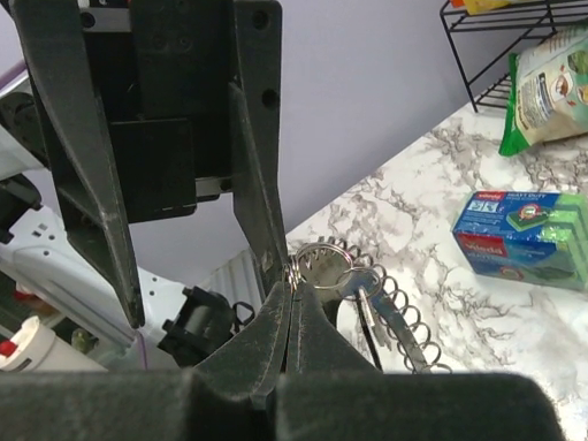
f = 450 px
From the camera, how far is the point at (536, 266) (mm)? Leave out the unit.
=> 418
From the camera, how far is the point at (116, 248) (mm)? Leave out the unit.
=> 156
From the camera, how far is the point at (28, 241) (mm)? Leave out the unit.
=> 481
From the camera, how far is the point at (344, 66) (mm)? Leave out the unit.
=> 729
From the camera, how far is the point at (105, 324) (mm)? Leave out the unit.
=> 833
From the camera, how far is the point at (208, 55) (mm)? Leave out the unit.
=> 199
